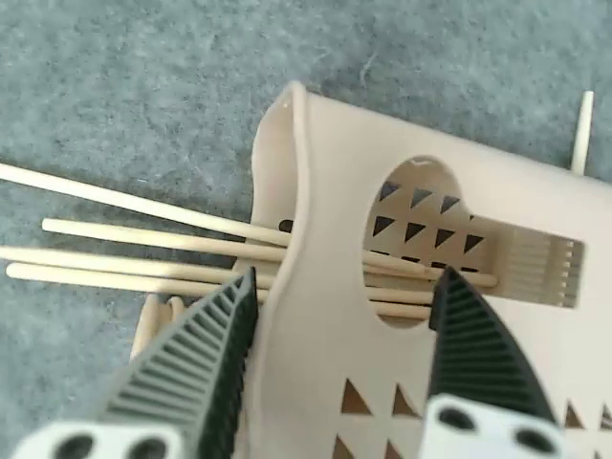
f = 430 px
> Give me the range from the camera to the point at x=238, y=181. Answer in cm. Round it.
19 centimetres
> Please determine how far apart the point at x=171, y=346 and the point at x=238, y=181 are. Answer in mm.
109 millimetres
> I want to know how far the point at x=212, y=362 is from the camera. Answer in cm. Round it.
10 centimetres
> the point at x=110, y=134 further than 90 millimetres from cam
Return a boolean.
true
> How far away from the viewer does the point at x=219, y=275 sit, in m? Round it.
0.17 metres
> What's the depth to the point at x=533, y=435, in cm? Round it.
7 centimetres
